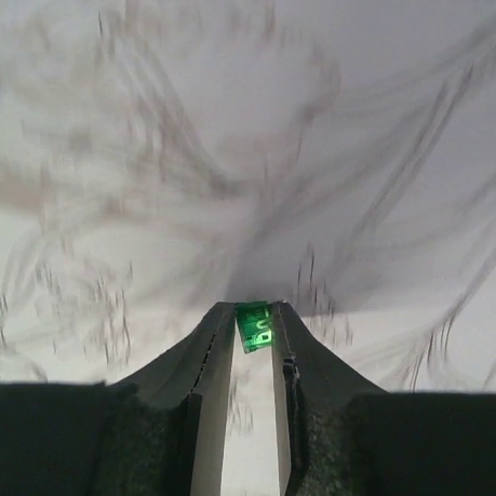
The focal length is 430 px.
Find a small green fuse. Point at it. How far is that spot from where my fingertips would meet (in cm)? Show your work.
Where the fingertips would meet: at (241, 313), depth ≈ 14.9 cm
Small green fuse: at (252, 316), depth ≈ 14.9 cm
Ahead = object depth - fingertip depth = 14.9 - 14.9 = 0.0 cm
Right of the fingertips ≈ 0.4 cm
Down from the fingertips ≈ 0.1 cm
Straight-line distance = √(ahead² + right² + down²) = √(0.0² + 0.4² + 0.1²) = 0.4 cm
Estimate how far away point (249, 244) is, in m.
0.14
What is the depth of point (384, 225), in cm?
14.0
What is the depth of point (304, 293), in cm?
15.0
